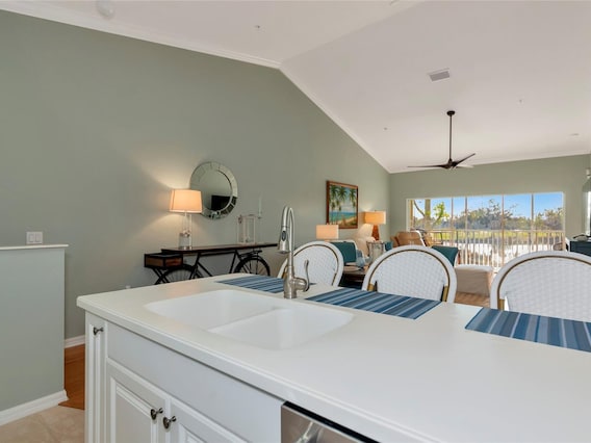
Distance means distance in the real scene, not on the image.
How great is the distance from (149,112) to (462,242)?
7271mm

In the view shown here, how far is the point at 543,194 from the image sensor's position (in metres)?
7.02

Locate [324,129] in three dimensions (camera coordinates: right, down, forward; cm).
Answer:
(55, -174, 634)

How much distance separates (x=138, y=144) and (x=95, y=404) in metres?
3.06

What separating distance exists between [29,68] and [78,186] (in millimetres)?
1091

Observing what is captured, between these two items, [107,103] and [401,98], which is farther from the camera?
[401,98]

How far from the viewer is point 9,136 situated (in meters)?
2.99

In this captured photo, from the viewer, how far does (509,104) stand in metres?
5.03

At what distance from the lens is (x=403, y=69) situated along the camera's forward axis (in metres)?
4.67

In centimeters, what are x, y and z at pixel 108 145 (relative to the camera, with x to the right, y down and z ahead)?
(-192, -79, 355)

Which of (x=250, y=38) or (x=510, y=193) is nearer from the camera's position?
(x=250, y=38)

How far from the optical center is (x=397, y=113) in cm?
590

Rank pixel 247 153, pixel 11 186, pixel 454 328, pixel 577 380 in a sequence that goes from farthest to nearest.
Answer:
1. pixel 247 153
2. pixel 11 186
3. pixel 454 328
4. pixel 577 380

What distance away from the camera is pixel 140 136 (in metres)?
3.79

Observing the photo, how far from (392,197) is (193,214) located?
6113mm

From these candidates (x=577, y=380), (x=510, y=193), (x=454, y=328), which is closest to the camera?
(x=577, y=380)

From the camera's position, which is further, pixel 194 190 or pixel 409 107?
pixel 409 107

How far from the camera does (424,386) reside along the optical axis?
61cm

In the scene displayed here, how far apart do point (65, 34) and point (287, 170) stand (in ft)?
10.6

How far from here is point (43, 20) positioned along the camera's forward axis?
315 cm

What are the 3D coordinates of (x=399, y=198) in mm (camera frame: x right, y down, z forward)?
(2760, -622, 8854)

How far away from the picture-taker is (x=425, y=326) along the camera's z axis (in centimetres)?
98

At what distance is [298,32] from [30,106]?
2.85 meters
